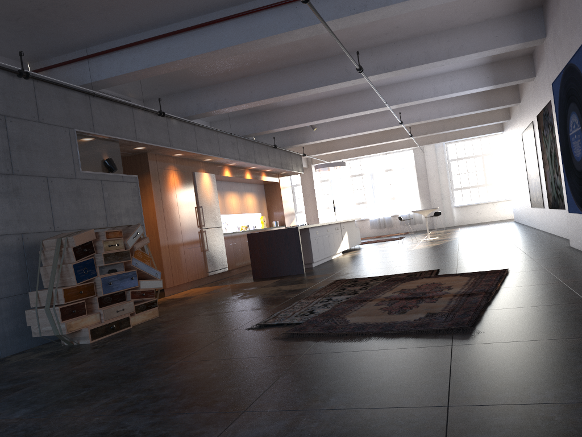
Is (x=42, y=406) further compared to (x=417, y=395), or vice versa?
(x=42, y=406)

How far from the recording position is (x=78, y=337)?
565 centimetres

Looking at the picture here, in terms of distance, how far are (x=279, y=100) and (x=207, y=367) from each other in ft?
23.1

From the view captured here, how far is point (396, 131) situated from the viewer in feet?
57.6

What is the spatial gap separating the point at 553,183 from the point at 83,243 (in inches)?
357

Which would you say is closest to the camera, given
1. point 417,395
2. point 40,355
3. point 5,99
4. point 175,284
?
point 417,395

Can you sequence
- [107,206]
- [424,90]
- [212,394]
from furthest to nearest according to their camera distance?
1. [424,90]
2. [107,206]
3. [212,394]

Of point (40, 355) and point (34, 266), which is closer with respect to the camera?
point (40, 355)

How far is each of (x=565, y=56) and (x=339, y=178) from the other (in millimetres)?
17009

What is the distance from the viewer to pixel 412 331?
4014 millimetres

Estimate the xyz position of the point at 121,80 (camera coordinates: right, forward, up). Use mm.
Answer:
(-2825, 7457, 2205)

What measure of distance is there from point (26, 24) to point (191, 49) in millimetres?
2025

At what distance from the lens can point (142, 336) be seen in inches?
221

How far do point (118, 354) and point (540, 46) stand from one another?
9534mm

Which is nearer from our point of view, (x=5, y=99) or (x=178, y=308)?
(x=5, y=99)

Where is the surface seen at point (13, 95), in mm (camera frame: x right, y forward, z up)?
(-3587, 6045, 1610)

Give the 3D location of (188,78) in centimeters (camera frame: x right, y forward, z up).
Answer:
(-230, 934, 280)

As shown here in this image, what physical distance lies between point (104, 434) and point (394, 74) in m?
8.00

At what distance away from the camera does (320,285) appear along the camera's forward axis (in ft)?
26.1

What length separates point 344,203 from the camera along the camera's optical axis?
23.8 metres

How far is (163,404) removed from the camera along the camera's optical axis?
310 centimetres

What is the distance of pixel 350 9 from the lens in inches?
245

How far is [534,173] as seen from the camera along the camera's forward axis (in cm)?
1288
